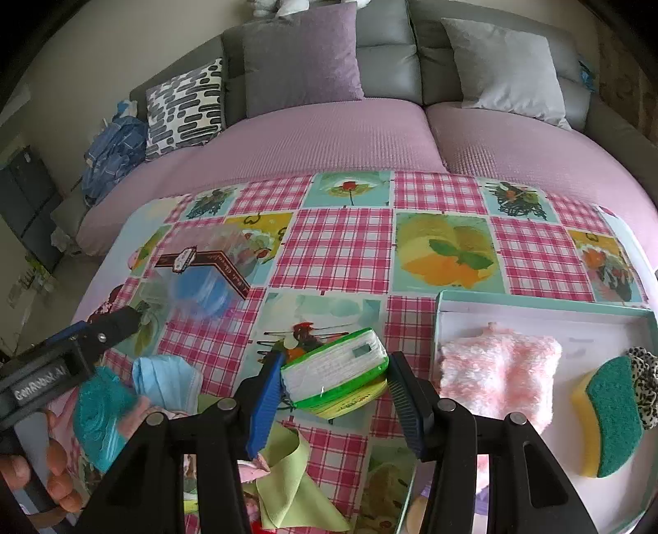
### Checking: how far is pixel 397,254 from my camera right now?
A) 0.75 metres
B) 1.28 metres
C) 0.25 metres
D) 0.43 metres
C) 0.25 metres

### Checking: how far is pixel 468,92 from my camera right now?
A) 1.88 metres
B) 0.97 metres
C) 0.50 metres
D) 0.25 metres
C) 0.50 metres

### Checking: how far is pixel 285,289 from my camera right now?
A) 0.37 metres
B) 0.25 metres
B) 0.25 metres

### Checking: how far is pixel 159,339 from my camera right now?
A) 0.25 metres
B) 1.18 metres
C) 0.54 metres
A) 0.25 metres

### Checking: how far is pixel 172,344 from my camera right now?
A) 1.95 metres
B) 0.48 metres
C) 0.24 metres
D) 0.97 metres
C) 0.24 metres

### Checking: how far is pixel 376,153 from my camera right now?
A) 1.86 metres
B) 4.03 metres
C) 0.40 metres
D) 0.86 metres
C) 0.40 metres

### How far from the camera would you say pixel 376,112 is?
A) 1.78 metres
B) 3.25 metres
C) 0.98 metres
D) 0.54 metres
D) 0.54 metres

